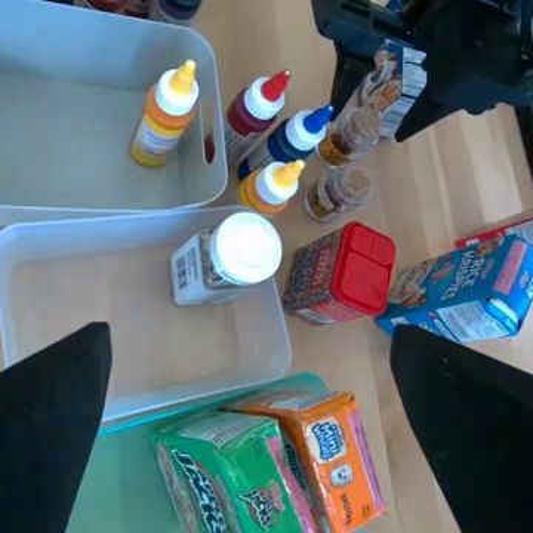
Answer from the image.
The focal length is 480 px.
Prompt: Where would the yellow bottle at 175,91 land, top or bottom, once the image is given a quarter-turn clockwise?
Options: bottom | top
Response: top

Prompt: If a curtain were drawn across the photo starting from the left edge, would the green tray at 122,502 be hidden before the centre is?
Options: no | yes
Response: yes

